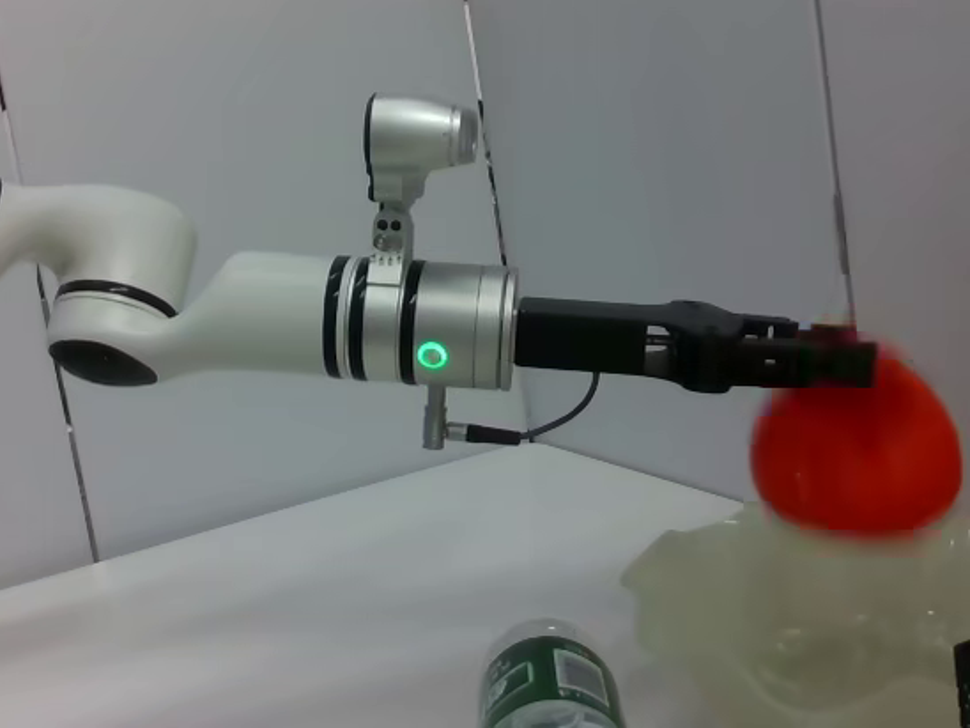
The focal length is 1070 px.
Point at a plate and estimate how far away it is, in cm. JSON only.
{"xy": [758, 604], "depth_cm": 54.5}
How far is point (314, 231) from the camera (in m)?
0.928
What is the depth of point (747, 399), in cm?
73.9
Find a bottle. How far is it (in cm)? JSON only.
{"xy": [554, 684], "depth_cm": 41.4}
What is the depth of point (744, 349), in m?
0.462
